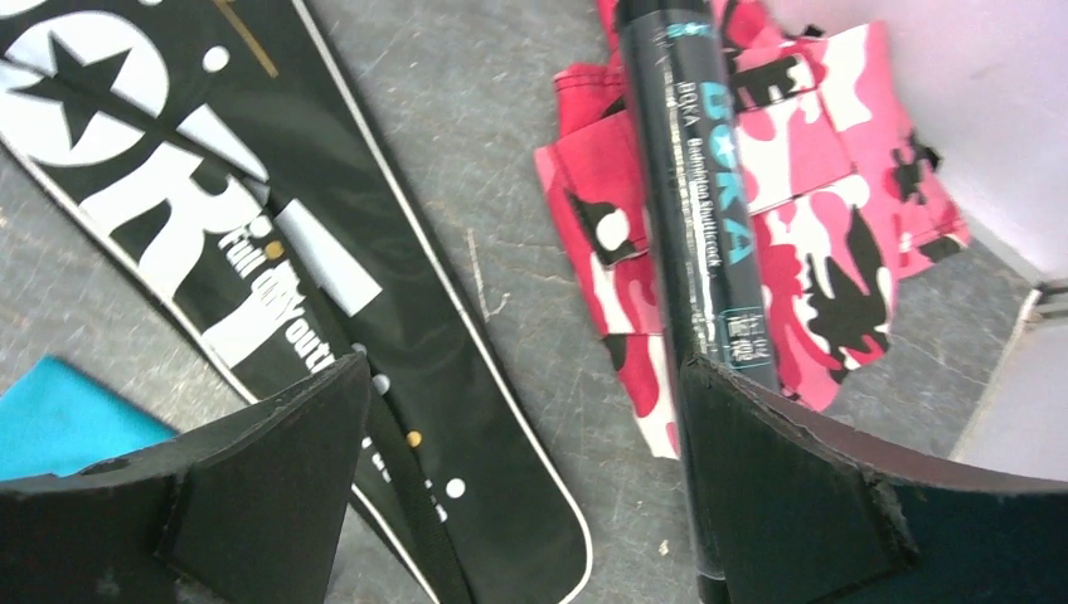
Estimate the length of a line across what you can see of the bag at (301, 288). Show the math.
Physical size ~ 16.8 cm
Opposite edges: (218, 368), (407, 187)
Size in pixels = sqrt((407 - 218)**2 + (368 - 187)**2) = 262 px
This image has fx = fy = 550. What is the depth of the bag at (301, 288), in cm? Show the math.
Depth = focal length * physical size / size in pixels = 550 * 16.8 / 262 = 35.3 cm
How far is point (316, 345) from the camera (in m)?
0.34
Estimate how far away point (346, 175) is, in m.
0.36
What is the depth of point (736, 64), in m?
0.41
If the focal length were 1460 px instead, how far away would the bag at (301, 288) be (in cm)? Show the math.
Depth = focal length * physical size / size in pixels = 1460 * 16.8 / 262 = 93.6 cm
